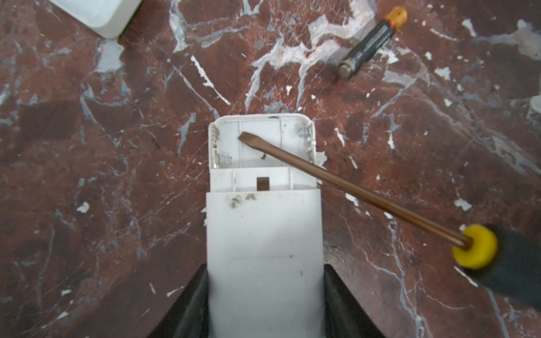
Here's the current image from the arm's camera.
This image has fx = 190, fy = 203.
From the viewpoint, the spot at (102, 95) is farther than the remote at (263, 228) by approximately 0.021 meters.
Relative to the camera, the spot at (264, 133) sits at a depth of 0.096 meters.
The spot at (438, 63) appears at a camera distance of 0.104 meters.
From the camera's viewpoint, the closer of the spot at (480, 232) and the spot at (430, 64) is the spot at (480, 232).
